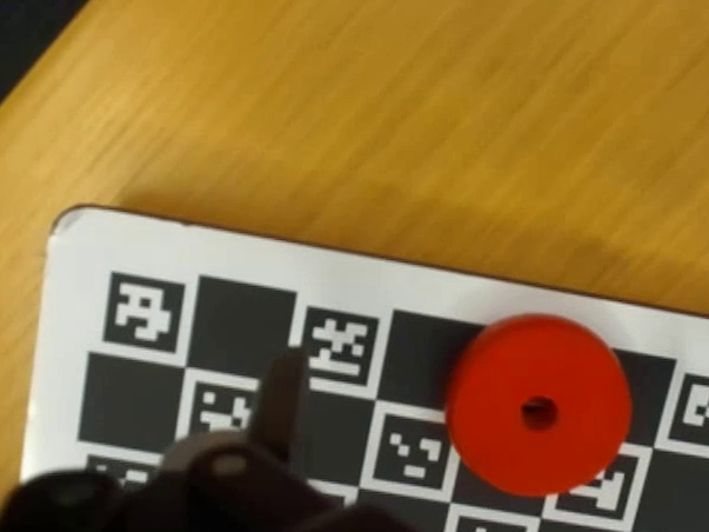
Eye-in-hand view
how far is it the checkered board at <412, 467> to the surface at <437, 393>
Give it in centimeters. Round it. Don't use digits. Two centimetres
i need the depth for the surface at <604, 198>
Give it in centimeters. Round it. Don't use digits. Eighteen centimetres
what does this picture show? it shows a round red object with a center hole resting on a checkered marker board on a wooden surface, with part of a dark gripper in view.
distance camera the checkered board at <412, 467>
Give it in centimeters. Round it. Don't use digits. Eighteen centimetres
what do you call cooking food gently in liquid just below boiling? simmering
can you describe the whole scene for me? a white board with a black and white checkered marker pattern lies on a light wooden surface. a round red object with a hole in its middle sits on the board, and a dark, blurry gripper reaches in from the bottom left.
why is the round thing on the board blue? it's not blue, it's red
